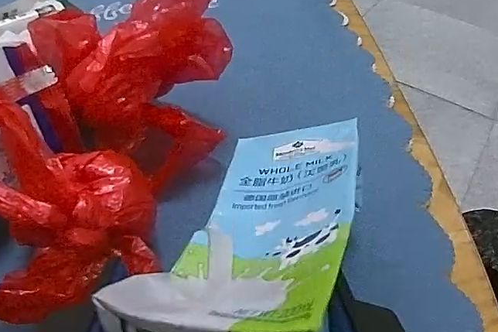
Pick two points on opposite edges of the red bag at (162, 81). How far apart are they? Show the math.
Physical size ≈ 7.5 cm
Opposite edges: (76, 113), (230, 58)
Size in pixels = √((230 − 76)² + (113 − 58)²) = 164 px
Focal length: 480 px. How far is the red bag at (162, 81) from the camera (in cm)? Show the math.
Depth = focal length × physical size ÷ size in pixels = 480 × 7.5 ÷ 164 = 22.0 cm
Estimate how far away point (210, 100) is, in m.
0.264
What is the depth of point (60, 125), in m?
0.204
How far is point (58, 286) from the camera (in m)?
0.146
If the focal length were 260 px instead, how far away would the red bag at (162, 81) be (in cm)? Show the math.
Depth = focal length × physical size ÷ size in pixels = 260 × 7.5 ÷ 164 = 11.9 cm
